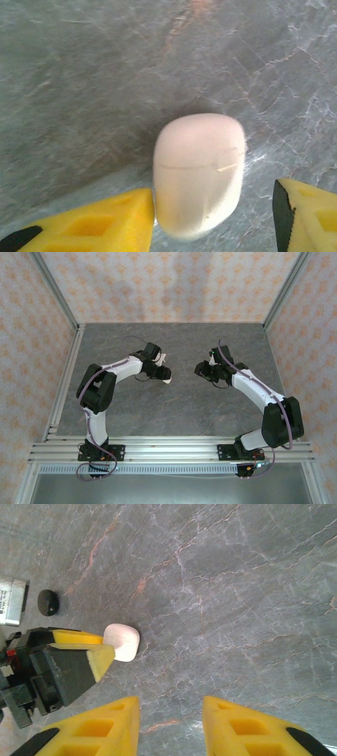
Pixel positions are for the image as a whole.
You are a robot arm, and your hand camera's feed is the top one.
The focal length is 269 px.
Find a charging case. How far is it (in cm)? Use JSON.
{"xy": [199, 172], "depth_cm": 9.4}
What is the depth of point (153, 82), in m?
0.112
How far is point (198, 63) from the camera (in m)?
0.120
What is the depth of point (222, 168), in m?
0.099
